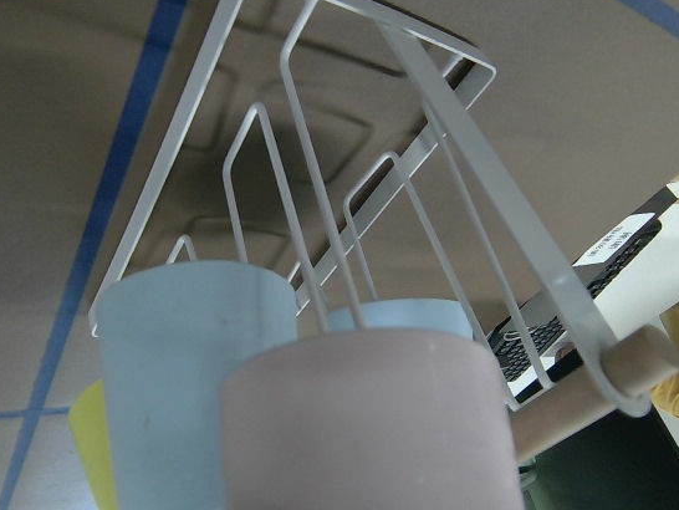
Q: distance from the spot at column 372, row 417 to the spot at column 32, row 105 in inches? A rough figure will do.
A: 7 in
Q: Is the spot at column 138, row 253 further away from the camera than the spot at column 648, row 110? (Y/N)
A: N
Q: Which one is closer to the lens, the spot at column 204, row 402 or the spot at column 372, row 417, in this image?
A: the spot at column 372, row 417
